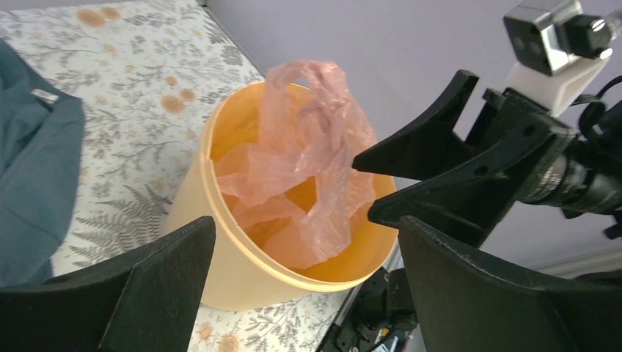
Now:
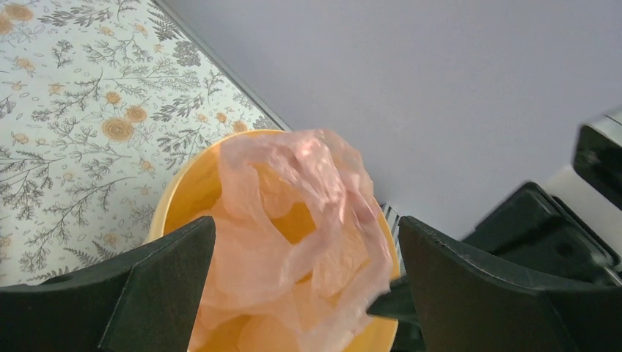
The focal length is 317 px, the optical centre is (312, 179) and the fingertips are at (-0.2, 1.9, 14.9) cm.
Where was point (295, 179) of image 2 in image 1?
[317, 86]
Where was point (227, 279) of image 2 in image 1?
[254, 176]
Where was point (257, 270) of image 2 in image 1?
[279, 165]
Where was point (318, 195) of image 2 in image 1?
[331, 95]
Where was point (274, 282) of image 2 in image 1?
[291, 171]
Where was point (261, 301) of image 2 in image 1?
[281, 188]
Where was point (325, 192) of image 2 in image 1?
[336, 96]
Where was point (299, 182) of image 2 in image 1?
[319, 88]
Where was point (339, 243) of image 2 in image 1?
[340, 134]
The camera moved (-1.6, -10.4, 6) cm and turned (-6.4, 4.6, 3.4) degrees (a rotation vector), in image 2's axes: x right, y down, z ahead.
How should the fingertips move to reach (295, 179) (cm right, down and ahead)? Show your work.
Same point in image 1: (317, 86)
Lens distortion: small
With the camera's turn undone = (317, 86) rotated by (6.4, -4.6, -3.4) degrees = (284, 46)
Shift in y = 46 - 179 = -133 px
Pixels from centre = 46 - 179 = -133 px
Depth = (focal length * move down - pixels from centre * move ahead) / shift = (317 * (-10.4) - (-133) * 6) / (-133) = (-3296.8 - (-798)) / (-133) = -2498.8 / (-133) = 18.8 cm
Right of the camera = (x - centre x) * depth / focal length = (295 - 312) * 18.8 / 317 = -1.0 cm
Down from the camera = (y - centre y) * depth / focal length = (179 - 179) * 18.8 / 317 = 0.0 cm
Offset = (right, down, depth) - fingertips = (-1.0, 0.0, 18.8) - (-0.2, 1.9, 14.9) = (-0.8, -1.9, 3.9) cm
Between the fingers? no
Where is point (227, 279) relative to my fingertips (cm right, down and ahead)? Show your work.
Same point in image 1: (254, 176)
Lens distortion: small
With the camera's turn undone = (254, 176) rotated by (6.4, -4.6, -3.4) degrees = (226, 144)
Shift in y = 144 - 279 = -135 px
Pixels from centre = 144 - 179 = -35 px
Depth = (focal length * move down - pixels from centre * move ahead) / shift = (317 * (-10.4) - (-35) * 6) / (-135) = (-3296.8 - (-210)) / (-135) = -3086.8 / (-135) = 22.9 cm
Right of the camera = (x - centre x) * depth / focal length = (227 - 312) * 22.9 / 317 = -6.1 cm
Down from the camera = (y - centre y) * depth / focal length = (279 - 179) * 22.9 / 317 = 7.2 cm
Offset = (right, down, depth) - fingertips = (-6.1, 7.2, 22.9) - (-0.2, 1.9, 14.9) = (-5.9, 5.3, 8.0) cm
Between the fingers? no
